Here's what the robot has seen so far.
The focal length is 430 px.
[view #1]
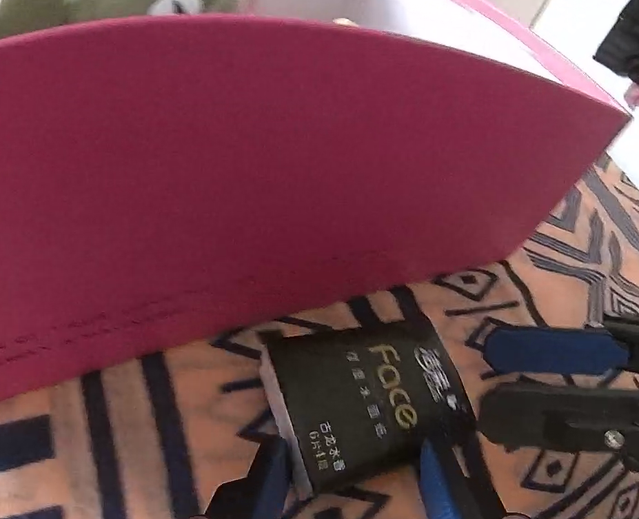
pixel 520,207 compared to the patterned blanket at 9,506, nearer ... patterned blanket at 9,506
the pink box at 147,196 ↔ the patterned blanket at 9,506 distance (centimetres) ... 9.8
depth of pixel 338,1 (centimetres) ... 28.8
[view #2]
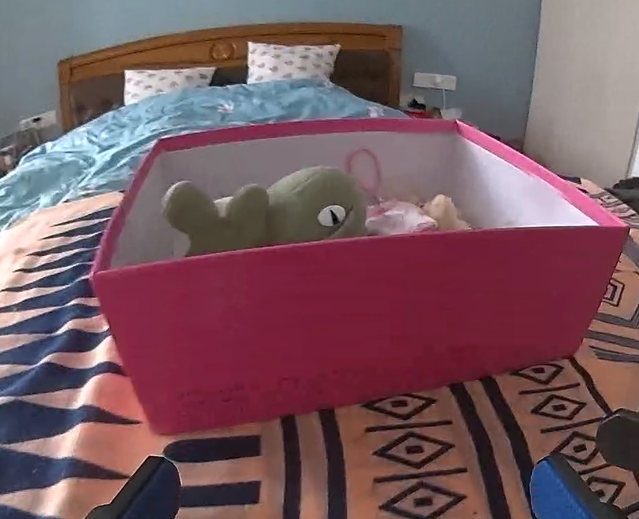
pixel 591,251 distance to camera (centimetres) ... 20.8
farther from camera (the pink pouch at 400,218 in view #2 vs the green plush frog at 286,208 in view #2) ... pink pouch
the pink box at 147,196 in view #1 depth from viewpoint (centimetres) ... 8.2
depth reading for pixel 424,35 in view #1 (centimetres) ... 24.0
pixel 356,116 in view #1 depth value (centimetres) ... 9.0
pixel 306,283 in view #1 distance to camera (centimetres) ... 14.1
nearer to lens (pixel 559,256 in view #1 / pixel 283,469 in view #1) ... pixel 283,469 in view #1
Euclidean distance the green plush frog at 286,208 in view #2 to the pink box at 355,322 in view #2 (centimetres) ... 8.3
